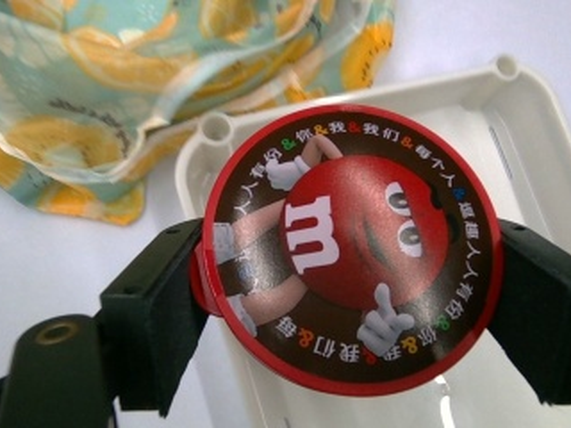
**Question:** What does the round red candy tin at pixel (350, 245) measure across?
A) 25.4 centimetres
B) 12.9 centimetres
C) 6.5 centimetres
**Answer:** C

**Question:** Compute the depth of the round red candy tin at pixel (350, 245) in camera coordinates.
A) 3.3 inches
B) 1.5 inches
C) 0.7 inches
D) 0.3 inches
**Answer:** A

